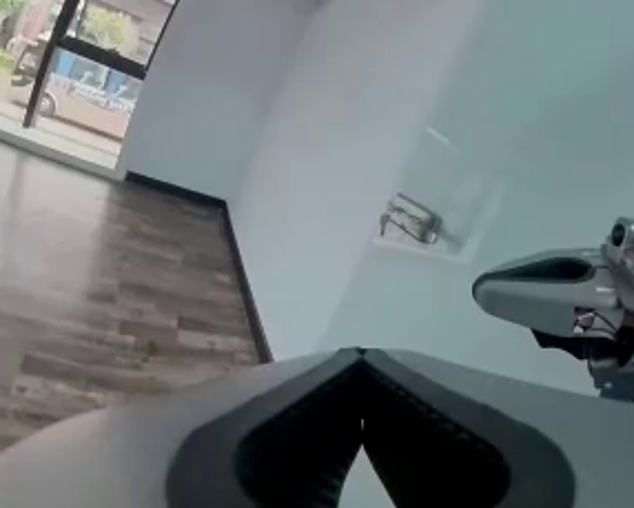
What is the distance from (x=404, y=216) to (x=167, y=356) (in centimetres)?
119.3

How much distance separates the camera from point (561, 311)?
0.633 ft

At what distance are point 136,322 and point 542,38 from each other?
181.1 cm

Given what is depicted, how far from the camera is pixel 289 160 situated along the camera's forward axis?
188.8 cm

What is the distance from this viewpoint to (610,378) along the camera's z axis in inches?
7.61

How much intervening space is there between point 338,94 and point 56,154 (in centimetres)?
235.2

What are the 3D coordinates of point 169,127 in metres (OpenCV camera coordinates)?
(-1.245, -0.998, 2.564)

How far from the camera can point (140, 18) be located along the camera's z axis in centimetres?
227.4

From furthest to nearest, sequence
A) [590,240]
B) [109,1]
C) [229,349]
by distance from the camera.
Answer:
[109,1] > [229,349] > [590,240]

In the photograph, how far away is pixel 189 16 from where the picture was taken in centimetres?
221.8

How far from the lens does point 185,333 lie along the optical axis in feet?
5.197

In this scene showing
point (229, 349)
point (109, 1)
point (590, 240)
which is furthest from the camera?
point (109, 1)

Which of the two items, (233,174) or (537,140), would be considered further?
(233,174)

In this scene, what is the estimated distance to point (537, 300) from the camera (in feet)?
0.668

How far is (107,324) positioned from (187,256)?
0.834 metres

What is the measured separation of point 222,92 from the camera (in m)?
2.556

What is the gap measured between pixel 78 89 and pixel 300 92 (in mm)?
1993

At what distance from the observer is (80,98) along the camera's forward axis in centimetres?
241.3

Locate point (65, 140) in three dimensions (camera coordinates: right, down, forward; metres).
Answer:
(-2.180, -0.860, 2.460)

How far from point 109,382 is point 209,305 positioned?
0.733 meters

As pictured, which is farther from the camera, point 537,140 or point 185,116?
point 185,116

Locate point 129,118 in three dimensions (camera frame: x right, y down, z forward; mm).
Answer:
(-1560, -1035, 2448)
